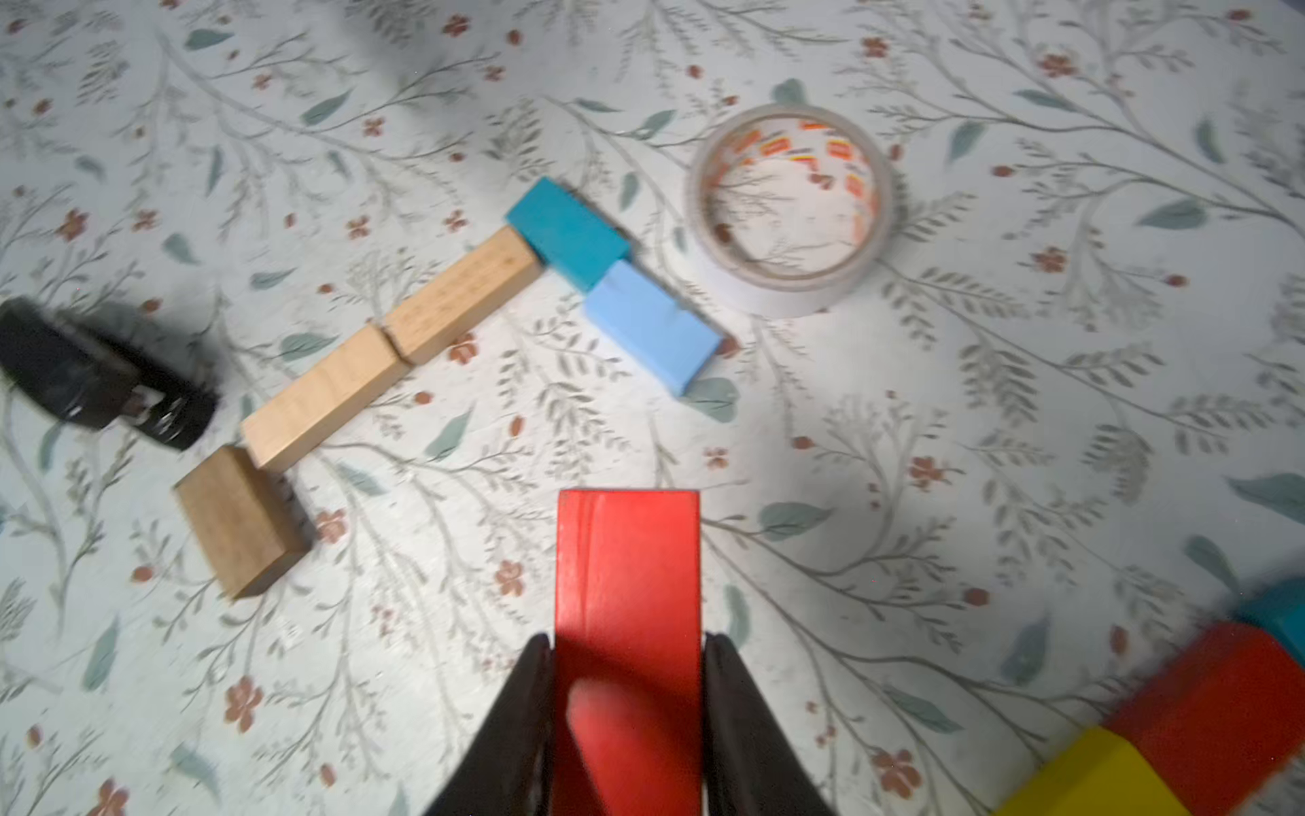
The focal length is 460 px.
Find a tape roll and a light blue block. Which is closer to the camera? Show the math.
Tape roll: pixel (790, 177), depth ≈ 23.7 cm
Light blue block: pixel (663, 335), depth ≈ 20.6 cm
Depths: 20.6 < 23.7
Closer: light blue block
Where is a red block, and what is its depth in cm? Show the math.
Pixel: (627, 755)
Endpoints: (556, 653), (700, 653)
Apparent size = 700 - 556 = 144 px
Actual size ≈ 2.6 cm
Distance from the camera = focal length · actual size / apparent size = 460 · 2.6 / 144 = 8.3 cm
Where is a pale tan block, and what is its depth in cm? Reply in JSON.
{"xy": [360, 369], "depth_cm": 21.5}
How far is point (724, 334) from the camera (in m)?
0.220
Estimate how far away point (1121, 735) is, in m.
0.160
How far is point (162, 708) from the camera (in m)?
0.197
